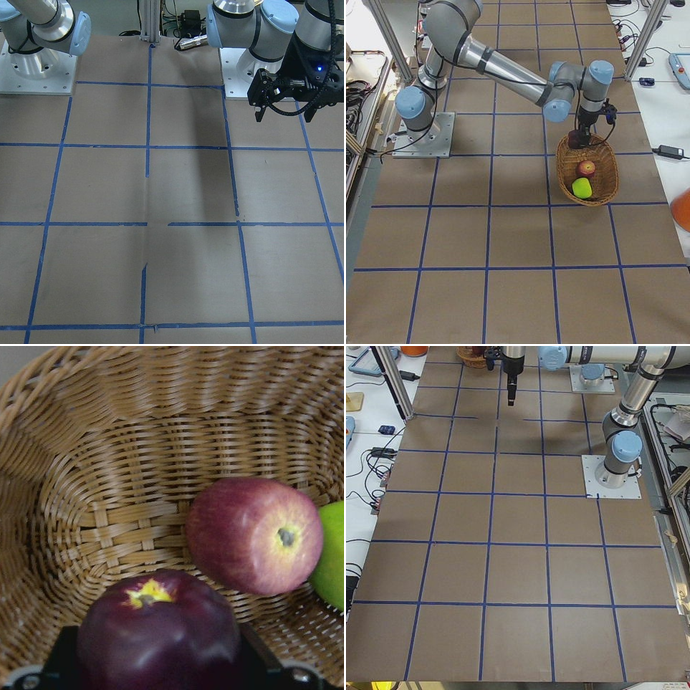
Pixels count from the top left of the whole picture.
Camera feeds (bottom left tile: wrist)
The alignment correction needed for the red apple located at (254, 533) in the tool frame is 5.6 cm to the right and 4.6 cm up.
The arm brings its fingertips to the green apple located at (340, 557) by translating the gripper 12.3 cm to the right, 2.6 cm up and 5.7 cm forward.
Along the gripper's pointing direction, the red apple located at (254, 533) lies ahead of the fingertips by 2.8 cm.
The Euclidean distance from the gripper fingertips to the maroon apple located at (157, 633) is 3.7 cm.
